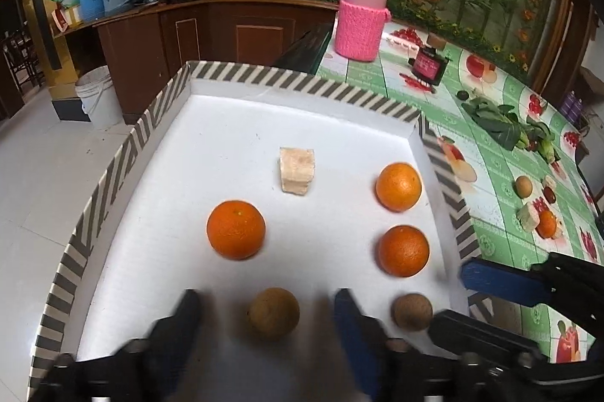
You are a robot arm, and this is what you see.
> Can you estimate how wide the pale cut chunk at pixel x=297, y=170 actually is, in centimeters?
2.1 cm
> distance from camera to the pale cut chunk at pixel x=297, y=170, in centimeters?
15.3 cm
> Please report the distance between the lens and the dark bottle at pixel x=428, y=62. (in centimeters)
31.4 cm
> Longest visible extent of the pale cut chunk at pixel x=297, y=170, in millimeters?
30 mm
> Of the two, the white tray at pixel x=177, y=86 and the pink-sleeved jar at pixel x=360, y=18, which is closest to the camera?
the white tray
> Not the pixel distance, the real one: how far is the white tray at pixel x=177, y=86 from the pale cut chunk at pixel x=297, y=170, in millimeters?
124 mm
